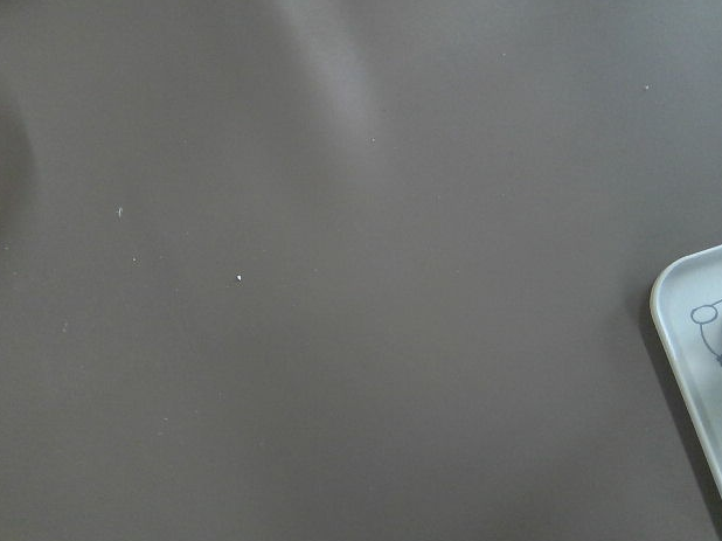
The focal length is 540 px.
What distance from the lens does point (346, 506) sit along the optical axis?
1.181 feet

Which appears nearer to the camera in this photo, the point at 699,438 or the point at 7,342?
the point at 699,438

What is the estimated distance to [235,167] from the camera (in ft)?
1.29

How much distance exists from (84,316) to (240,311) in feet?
0.36

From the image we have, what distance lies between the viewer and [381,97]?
399mm

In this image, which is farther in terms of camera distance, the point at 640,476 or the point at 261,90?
the point at 261,90

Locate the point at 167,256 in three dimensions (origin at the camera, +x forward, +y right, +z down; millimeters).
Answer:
(387, -137, -10)

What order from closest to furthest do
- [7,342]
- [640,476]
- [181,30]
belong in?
[640,476], [7,342], [181,30]

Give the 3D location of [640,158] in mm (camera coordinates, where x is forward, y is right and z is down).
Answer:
(387, 200, -80)

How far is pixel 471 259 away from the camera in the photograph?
38.0 cm

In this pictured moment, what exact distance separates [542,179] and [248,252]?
0.22 meters

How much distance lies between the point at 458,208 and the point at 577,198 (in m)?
0.09

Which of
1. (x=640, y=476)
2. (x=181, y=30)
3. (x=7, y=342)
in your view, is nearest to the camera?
(x=640, y=476)

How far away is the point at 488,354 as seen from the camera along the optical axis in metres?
0.37

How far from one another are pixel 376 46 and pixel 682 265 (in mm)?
268

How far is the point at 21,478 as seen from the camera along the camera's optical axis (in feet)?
1.21

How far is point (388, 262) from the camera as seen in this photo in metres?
0.38

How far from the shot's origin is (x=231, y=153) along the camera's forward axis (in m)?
0.40

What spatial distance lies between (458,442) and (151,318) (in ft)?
0.75

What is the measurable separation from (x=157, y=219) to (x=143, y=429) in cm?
14.6

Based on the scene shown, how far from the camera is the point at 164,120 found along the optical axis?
40.1cm

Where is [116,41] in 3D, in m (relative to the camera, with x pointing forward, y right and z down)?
(0.411, -0.184, -0.173)
